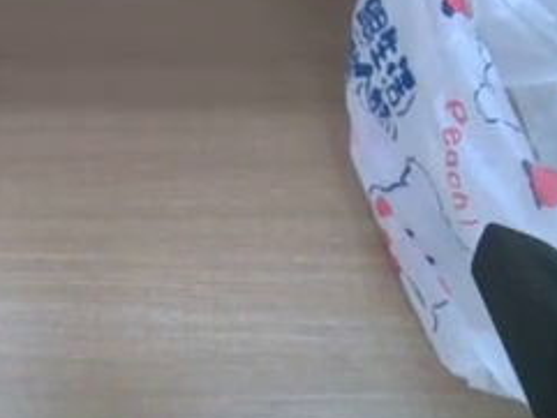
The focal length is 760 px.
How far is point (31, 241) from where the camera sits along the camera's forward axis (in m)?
0.483

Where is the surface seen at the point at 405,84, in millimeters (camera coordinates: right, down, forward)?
(71, -73, 501)

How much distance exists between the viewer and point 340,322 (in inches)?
19.28

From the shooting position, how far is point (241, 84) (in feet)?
2.005

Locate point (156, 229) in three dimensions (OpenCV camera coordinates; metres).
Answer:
(-0.081, 0.014, 0.508)

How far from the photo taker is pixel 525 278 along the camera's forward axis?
0.124 metres

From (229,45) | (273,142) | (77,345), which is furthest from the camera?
(229,45)

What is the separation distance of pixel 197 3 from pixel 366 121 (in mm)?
209

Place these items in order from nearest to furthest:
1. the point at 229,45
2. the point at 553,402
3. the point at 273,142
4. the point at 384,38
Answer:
the point at 553,402 → the point at 384,38 → the point at 273,142 → the point at 229,45

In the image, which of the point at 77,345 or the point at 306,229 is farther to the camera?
the point at 306,229

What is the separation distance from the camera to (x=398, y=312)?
50.2cm

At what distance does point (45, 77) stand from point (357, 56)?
0.744 feet

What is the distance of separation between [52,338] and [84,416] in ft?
0.181

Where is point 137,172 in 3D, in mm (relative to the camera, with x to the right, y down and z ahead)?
(-99, -26, 537)

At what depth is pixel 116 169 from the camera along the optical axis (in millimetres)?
534

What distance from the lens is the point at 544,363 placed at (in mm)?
119

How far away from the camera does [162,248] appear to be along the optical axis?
50.0 cm

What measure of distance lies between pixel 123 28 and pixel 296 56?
139 mm

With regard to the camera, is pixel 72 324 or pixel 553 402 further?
pixel 72 324

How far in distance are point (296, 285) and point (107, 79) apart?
0.732ft

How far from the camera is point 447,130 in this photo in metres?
0.463

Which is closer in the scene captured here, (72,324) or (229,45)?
(72,324)

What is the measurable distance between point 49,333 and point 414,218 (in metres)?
0.234
